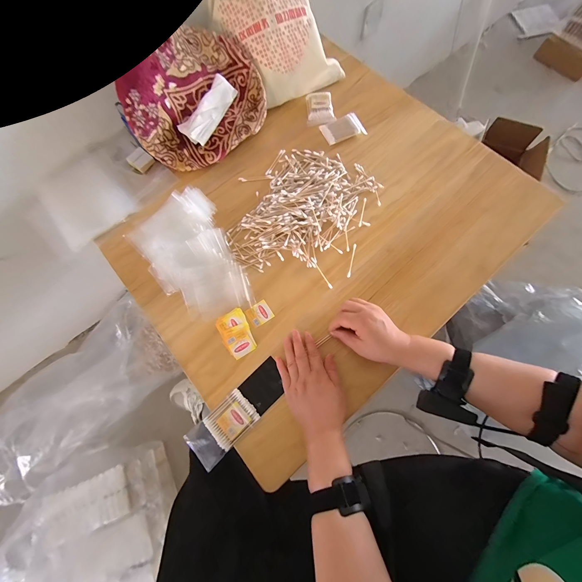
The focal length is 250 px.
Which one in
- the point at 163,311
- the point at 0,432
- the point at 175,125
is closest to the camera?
the point at 163,311

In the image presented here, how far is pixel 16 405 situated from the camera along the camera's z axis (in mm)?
676

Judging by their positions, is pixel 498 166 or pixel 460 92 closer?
pixel 498 166

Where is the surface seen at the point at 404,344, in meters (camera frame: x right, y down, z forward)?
(0.170, 0.079, 0.379)

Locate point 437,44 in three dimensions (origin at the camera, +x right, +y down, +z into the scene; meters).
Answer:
(0.582, -0.984, 1.013)

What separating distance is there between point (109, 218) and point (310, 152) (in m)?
0.451

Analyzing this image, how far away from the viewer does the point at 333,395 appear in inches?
15.21

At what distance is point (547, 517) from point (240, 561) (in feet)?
1.259

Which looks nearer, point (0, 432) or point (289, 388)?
point (289, 388)

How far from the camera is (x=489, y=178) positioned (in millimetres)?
533

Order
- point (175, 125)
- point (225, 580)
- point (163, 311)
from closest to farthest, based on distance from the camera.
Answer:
1. point (225, 580)
2. point (163, 311)
3. point (175, 125)

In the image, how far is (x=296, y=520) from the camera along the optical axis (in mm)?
423

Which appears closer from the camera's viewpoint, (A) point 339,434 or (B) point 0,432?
(A) point 339,434

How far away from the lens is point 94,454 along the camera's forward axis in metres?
0.814

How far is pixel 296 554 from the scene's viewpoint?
39.3cm

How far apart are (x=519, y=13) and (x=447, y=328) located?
1659 millimetres

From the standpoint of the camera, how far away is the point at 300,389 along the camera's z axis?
39.8cm

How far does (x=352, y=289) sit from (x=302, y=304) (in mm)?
98

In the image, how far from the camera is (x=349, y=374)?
0.437m

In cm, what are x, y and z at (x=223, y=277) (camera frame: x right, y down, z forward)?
(-13.0, -2.5, 48.8)

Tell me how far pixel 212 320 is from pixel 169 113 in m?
0.423

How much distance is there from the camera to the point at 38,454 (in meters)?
0.664

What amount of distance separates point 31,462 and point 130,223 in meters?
0.687
